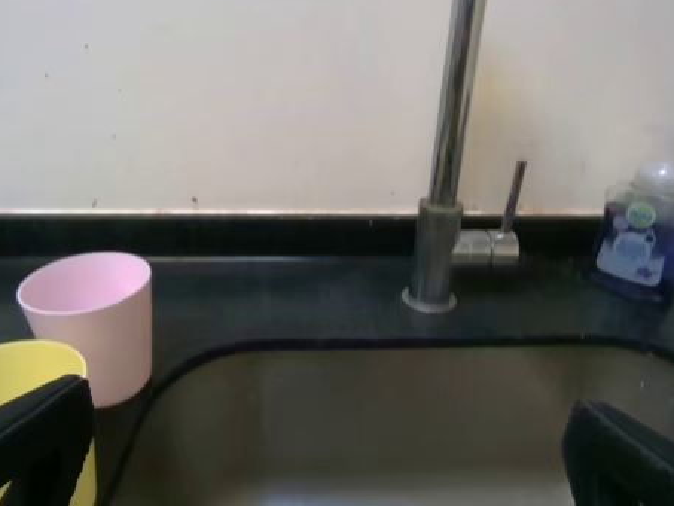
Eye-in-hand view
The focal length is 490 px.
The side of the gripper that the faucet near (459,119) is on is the right.
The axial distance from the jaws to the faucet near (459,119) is 29.6 cm.
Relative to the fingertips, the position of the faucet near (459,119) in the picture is higher.
